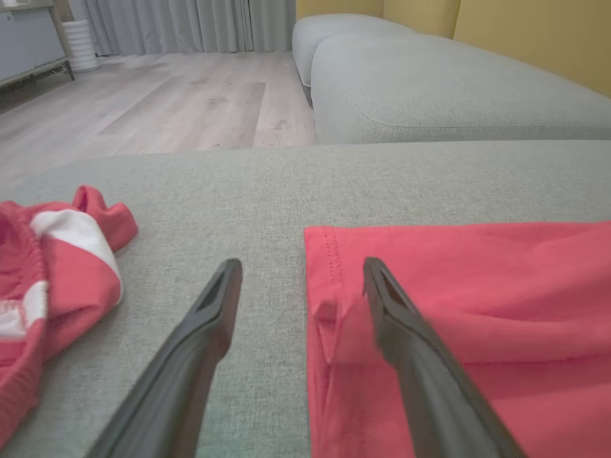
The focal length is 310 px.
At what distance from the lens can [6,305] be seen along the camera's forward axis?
0.445ft

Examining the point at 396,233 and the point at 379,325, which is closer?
the point at 379,325

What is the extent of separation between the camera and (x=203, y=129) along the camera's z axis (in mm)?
1429

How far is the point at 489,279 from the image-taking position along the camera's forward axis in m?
0.149

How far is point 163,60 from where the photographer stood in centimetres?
290.6

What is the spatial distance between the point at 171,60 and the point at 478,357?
3.414 meters

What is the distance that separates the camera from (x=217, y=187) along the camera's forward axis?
262 millimetres

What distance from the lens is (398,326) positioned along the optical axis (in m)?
0.078

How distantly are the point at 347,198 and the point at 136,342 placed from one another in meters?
0.165

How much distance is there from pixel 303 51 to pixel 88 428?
188.6 centimetres

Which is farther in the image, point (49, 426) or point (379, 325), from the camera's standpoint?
point (49, 426)

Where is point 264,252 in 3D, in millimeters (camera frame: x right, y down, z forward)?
(-25, 14, 190)

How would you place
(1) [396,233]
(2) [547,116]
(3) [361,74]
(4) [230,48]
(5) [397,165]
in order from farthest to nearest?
(4) [230,48] > (3) [361,74] > (2) [547,116] > (5) [397,165] > (1) [396,233]

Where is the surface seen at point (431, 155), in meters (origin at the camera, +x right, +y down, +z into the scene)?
(0.122, -0.071, 0.306)

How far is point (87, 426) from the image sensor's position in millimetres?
114

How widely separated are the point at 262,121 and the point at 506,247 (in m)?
1.479

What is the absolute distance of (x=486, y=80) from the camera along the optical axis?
61.0 cm

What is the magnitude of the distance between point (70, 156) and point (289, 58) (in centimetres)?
215.8

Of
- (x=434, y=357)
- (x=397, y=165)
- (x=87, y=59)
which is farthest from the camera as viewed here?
(x=87, y=59)

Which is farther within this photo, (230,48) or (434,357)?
(230,48)

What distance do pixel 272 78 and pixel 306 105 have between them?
2.262ft

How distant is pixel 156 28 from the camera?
10.011 ft

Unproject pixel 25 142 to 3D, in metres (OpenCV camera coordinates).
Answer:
(-1.241, -0.386, 1.340)
